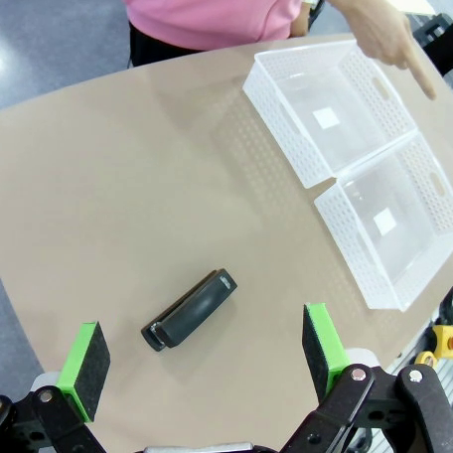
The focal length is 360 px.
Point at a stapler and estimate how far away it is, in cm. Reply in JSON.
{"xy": [191, 321], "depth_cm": 37.3}
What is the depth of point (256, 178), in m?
0.51
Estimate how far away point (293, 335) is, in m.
0.45
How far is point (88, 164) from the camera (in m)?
0.45
